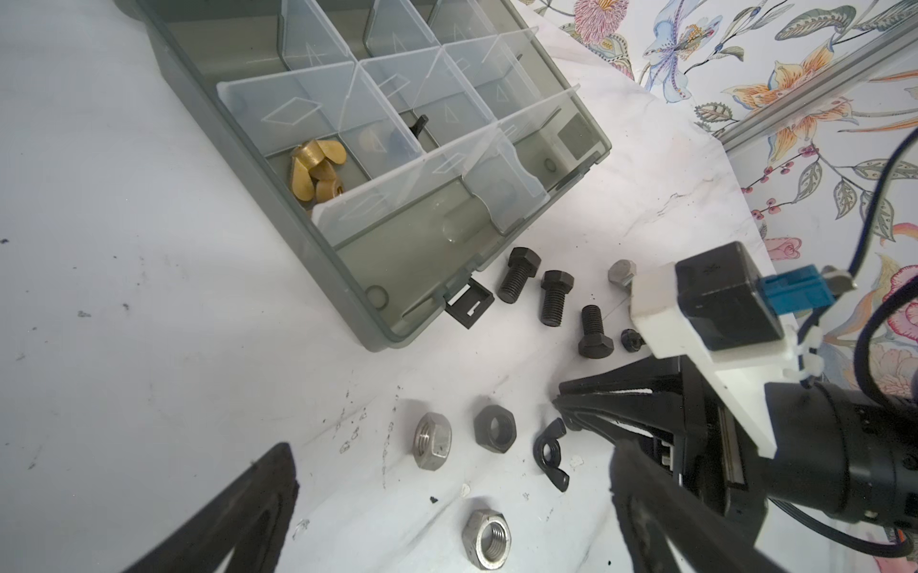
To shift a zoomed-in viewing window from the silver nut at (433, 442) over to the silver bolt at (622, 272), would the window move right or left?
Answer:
Right.
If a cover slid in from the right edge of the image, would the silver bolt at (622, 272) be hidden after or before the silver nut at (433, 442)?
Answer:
Before.
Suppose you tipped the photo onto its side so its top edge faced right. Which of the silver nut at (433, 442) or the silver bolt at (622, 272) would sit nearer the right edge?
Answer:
The silver bolt.
